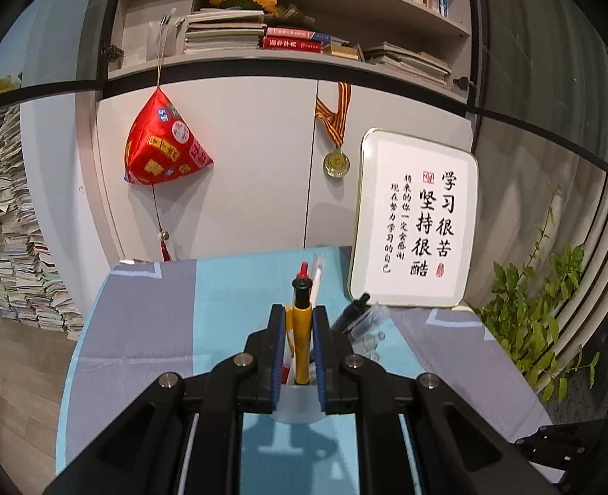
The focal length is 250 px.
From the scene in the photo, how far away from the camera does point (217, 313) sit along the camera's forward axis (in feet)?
0.955

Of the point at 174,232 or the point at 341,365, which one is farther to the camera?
the point at 174,232

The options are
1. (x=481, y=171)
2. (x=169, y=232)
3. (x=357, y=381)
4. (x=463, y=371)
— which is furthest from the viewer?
(x=481, y=171)

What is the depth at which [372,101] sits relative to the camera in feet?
1.617

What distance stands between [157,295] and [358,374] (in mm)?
324

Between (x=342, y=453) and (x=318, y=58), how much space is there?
25.95 inches

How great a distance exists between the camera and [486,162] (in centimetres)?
62.6

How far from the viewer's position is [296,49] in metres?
0.409

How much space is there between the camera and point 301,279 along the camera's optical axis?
0.118 m

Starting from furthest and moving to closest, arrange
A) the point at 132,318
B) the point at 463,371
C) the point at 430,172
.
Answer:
the point at 430,172 > the point at 132,318 > the point at 463,371

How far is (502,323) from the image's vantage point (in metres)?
0.401

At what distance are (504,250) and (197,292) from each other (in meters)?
0.871

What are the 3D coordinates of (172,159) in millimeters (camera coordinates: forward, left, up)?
(372, 233, 158)

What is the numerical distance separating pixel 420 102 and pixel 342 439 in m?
0.709

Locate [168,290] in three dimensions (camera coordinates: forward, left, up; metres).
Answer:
(0.312, 0.196, -0.061)

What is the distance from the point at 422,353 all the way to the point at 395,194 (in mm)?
207

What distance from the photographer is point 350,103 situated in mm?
487

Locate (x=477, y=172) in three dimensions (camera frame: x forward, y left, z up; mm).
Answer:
(293, -265, 115)

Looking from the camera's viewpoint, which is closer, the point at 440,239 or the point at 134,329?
the point at 134,329

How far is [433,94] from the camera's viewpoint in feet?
1.716

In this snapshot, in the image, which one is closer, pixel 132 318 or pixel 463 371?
pixel 463 371

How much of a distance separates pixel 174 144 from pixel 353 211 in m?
0.471

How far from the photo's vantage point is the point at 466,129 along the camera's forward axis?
1.894 ft
